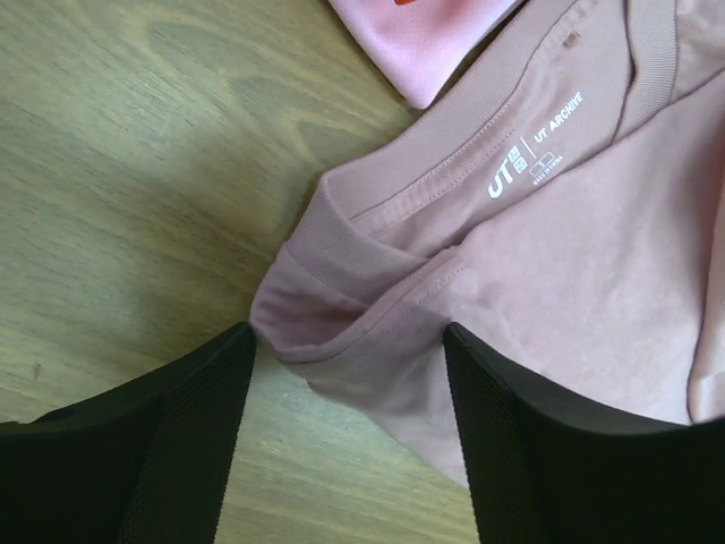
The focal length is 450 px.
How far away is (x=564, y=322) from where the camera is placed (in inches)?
7.37

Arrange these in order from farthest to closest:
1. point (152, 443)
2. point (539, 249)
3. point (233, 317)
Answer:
point (539, 249) > point (233, 317) > point (152, 443)

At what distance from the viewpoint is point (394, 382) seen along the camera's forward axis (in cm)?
14.9

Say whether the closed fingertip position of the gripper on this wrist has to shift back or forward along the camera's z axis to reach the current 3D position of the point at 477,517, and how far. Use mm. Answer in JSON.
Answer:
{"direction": "back", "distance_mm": 41}

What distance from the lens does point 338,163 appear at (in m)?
0.152

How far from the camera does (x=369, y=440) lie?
0.587ft

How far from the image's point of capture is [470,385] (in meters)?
0.113

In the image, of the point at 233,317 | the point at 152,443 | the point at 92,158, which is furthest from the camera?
the point at 233,317

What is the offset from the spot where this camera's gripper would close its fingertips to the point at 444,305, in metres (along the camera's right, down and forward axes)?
(0.033, -0.009, 0.003)

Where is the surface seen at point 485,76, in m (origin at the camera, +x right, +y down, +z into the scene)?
(0.044, -0.073, 0.161)

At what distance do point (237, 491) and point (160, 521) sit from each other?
90mm

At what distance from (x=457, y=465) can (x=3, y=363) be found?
16.2cm

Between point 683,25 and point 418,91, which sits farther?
point 683,25

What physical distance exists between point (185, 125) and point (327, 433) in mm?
120

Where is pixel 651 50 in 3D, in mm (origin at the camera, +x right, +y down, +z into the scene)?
(119, -94, 182)

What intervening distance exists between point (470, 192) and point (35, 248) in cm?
14.1

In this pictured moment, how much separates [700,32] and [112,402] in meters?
0.254

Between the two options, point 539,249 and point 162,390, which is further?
point 539,249

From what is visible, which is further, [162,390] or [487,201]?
[487,201]

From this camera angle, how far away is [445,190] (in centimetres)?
16.0

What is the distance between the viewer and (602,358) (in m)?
0.197

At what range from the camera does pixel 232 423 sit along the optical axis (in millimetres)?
123

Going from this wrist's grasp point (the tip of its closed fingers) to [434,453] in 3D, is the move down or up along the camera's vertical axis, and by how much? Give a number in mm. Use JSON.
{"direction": "down", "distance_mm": 50}

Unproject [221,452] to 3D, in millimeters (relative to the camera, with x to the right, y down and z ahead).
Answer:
(-38, 46, 115)

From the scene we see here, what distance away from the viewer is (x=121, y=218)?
0.134 meters

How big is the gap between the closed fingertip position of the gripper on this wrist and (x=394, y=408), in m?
0.032

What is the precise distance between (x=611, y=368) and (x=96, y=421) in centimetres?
20.3
